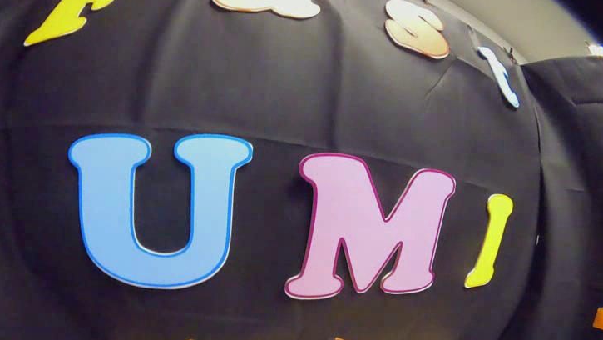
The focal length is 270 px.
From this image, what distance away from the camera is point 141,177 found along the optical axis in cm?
40.0

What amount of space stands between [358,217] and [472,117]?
0.44 metres

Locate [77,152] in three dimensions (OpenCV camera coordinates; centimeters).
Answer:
(-39.8, -6.1, 36.0)

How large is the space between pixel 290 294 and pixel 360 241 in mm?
181

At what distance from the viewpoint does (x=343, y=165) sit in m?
0.49

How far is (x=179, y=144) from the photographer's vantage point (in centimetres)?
41.8

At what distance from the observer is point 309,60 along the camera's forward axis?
1.601 feet

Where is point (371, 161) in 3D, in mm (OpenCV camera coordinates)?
(134, -23, 503)

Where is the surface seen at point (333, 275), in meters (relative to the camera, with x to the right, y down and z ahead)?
(0.067, 0.229, 0.478)

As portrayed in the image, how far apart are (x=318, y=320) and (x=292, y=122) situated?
1.495ft

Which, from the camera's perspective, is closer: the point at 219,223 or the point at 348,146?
the point at 219,223

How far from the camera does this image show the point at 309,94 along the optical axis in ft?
1.58

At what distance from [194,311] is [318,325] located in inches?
10.65

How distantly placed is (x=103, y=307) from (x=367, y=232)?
58.4cm

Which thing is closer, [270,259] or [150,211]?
[150,211]

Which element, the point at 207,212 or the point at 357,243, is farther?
the point at 357,243

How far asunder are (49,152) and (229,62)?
40.4cm

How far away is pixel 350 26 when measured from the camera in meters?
0.52

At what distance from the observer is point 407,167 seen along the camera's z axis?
52.0 cm

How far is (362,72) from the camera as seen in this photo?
51.2cm

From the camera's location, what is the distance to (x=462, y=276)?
0.56 meters
